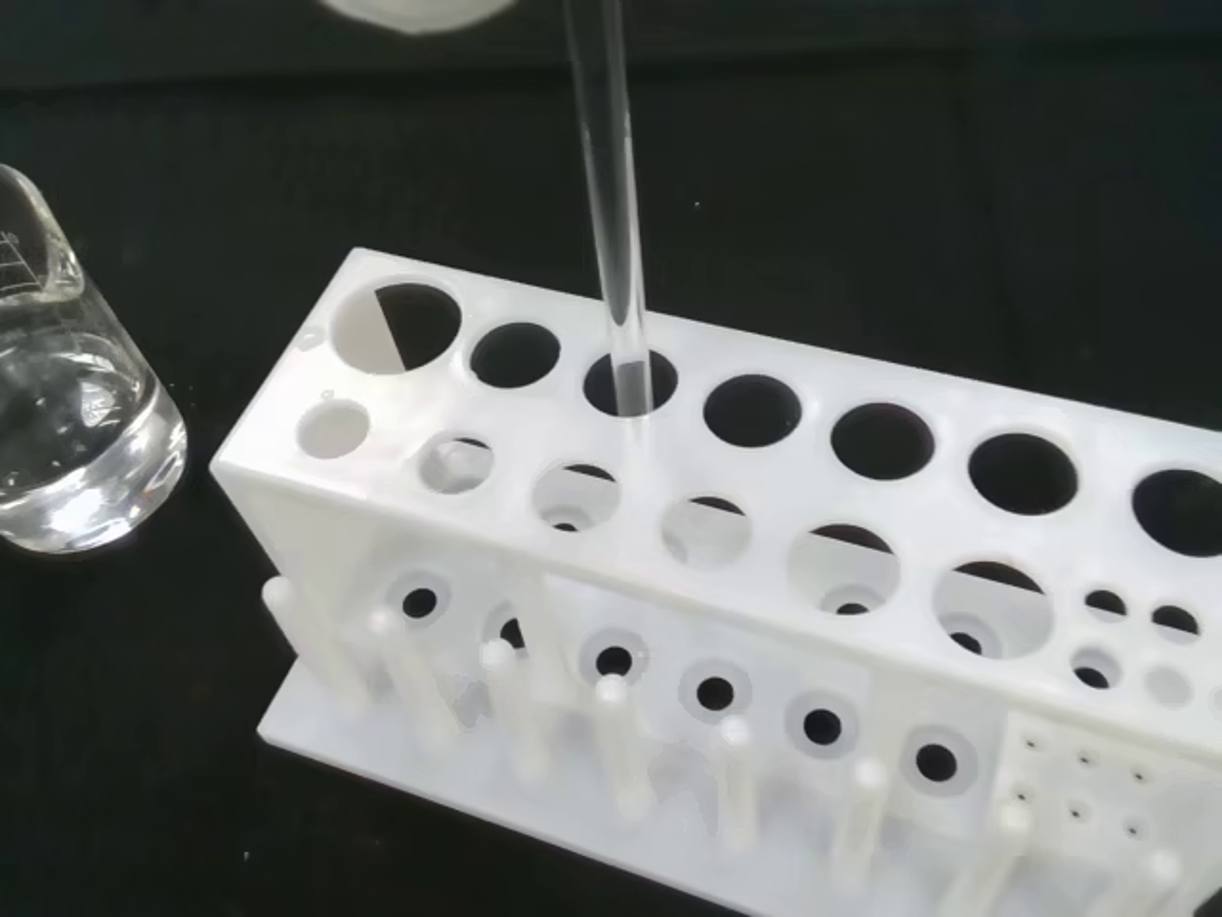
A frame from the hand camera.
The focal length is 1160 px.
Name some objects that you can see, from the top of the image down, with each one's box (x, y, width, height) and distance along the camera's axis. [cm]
1. clear glass beaker: [0, 164, 187, 390], 33.0 cm
2. white plastic test tube rack: [212, 250, 1010, 667], 22.1 cm

